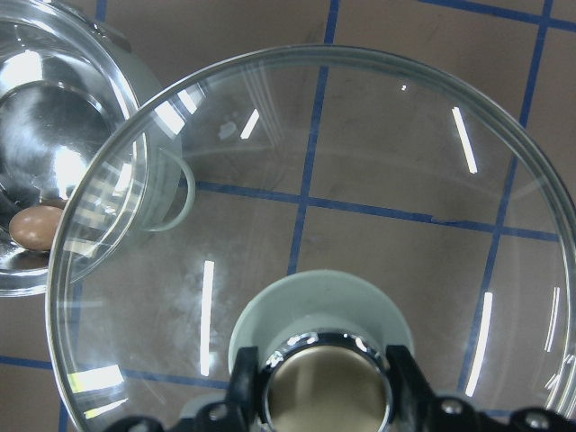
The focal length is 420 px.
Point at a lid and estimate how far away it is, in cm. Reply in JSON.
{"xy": [355, 161], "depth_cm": 45.0}
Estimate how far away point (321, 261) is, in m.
0.481
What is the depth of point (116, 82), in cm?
32.5
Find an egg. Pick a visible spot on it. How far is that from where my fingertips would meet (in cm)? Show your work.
Where the fingertips would meet: at (321, 369), depth ≈ 16.0 cm
Egg: at (32, 227), depth ≈ 39.0 cm
Ahead = object depth - fingertip depth = 39.0 - 16.0 = 23.0 cm
Right of the fingertips ≈ -25.6 cm
Down from the fingertips ≈ -4.7 cm
Straight-line distance = √(ahead² + right² + down²) = √(23.0² + (-25.6)² + (-4.7)²) = 34.7 cm
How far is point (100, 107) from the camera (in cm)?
41.1
